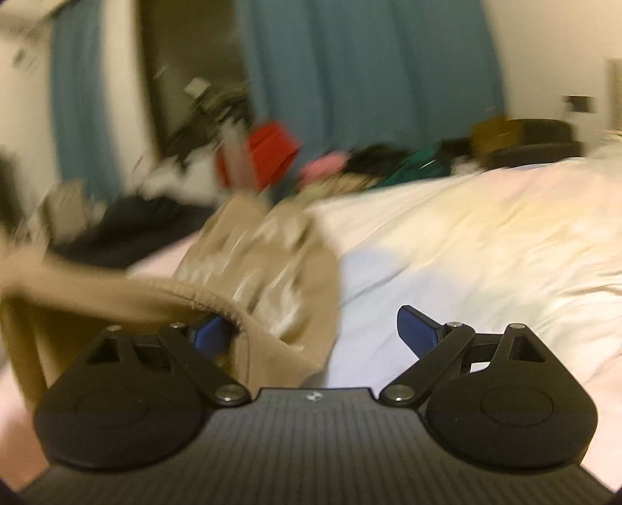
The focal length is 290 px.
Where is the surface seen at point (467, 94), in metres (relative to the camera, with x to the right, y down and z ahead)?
(0.940, -0.917, 1.451)

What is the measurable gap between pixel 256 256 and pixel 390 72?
4.968 feet

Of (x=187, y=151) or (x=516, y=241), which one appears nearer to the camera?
(x=516, y=241)

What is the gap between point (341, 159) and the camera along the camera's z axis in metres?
1.413

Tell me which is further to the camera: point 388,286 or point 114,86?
point 114,86

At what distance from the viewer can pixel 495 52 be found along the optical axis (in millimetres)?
1337

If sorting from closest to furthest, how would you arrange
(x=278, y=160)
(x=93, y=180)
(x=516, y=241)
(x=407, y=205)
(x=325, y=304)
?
1. (x=325, y=304)
2. (x=516, y=241)
3. (x=407, y=205)
4. (x=278, y=160)
5. (x=93, y=180)

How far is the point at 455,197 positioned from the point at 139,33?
6.921ft

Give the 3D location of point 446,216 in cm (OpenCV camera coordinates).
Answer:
(20.9, -4.1, 43.1)

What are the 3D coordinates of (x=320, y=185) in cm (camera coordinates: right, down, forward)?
(2.1, -26.1, 131.4)

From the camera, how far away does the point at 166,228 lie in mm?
511

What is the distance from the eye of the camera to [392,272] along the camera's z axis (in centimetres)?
32.9

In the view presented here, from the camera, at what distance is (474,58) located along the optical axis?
4.469 feet

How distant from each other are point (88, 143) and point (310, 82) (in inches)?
56.67

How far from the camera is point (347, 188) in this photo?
1.195m

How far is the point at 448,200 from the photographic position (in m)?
0.476

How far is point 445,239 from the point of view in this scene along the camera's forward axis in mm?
379

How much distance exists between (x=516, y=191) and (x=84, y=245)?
844 mm

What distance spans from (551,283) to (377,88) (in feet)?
4.866

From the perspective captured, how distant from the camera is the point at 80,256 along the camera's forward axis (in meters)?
0.411

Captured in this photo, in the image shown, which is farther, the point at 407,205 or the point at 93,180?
the point at 93,180

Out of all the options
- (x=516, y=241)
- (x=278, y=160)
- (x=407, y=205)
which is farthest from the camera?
(x=278, y=160)

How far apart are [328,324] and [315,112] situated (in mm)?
1383
